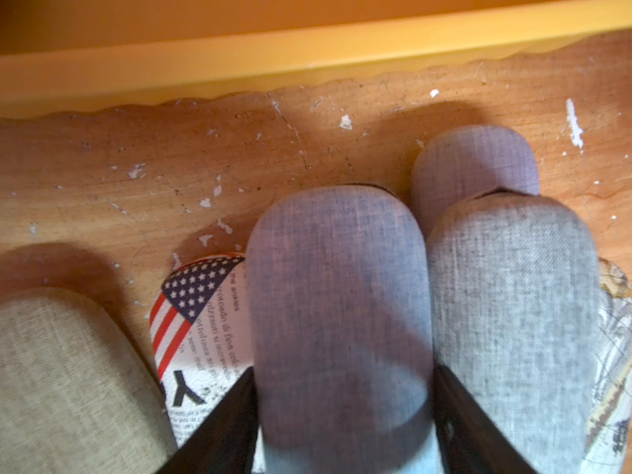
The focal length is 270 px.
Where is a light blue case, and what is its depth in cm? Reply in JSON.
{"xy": [339, 287], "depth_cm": 7.8}
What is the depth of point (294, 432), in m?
0.079
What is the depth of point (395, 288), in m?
0.079
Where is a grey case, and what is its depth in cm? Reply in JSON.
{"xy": [511, 307], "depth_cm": 8.4}
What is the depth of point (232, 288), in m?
0.109
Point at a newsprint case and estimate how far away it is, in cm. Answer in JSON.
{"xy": [203, 328], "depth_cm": 10.8}
